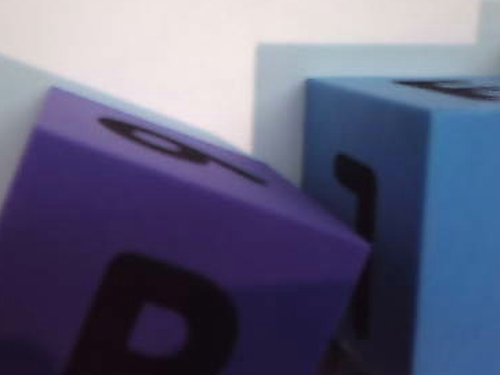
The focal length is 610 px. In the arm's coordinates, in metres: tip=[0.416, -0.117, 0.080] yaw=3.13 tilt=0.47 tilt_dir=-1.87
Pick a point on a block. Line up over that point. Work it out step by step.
Block: pixel (162, 284)
Where the gripper would land: (118, 349)
Offset right in the image ≈ 0.005 m
Offset up in the image ≈ 0.014 m
Image right, in the arm's axes = (cos(yaw), sin(yaw)) = (cos(3.13), sin(3.13)) = (-1.000, 0.012)
Image up, in the arm's axes = (-sin(yaw), cos(yaw)) = (-0.012, -1.000)
Move = offset right * image right + offset up * image up = 0.005 * (-1.000, 0.012) + 0.014 * (-0.012, -1.000) = (-0.005, -0.014) m
New position = tip + move = (0.416, -0.117) + (-0.005, -0.014) = (0.411, -0.131) m
Distance to move = sqrt((-0.005)^2 + (-0.014)^2) = 0.015 m
Lined up to begin with (within 0.02 m)? 0.015 < 0.02, so yes
